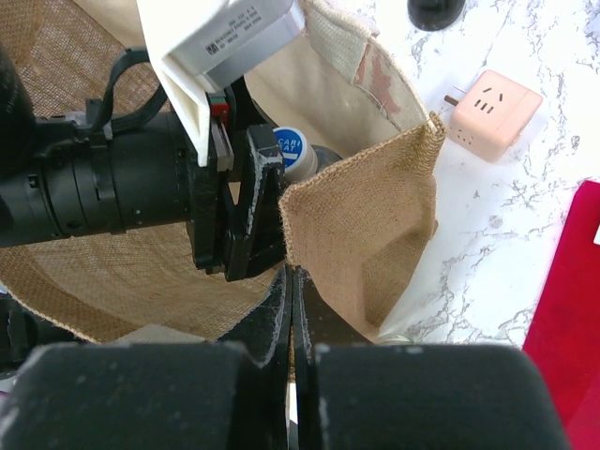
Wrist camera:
Horizontally, the pink socket block at 488,121 is offset from the gripper to the right.
Projected onto the approach axis, the distance from the fingertips to the pink socket block at 488,121 comes to 198 millimetres.
